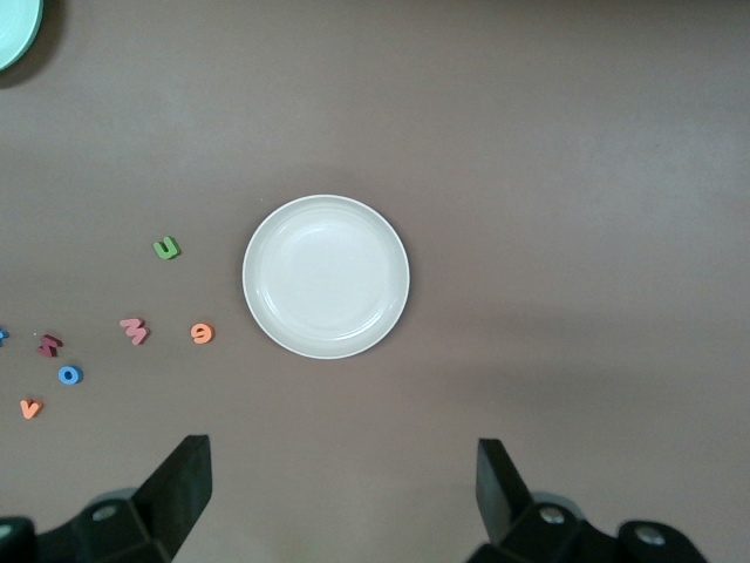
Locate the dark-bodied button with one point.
not found
Gripper-to-beige plate seen at (326,276) alignment offset, please. Measure in centimeters.
left 4.9 centimetres / up 2.2 centimetres
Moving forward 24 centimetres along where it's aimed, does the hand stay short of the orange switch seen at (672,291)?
can't see any orange switch
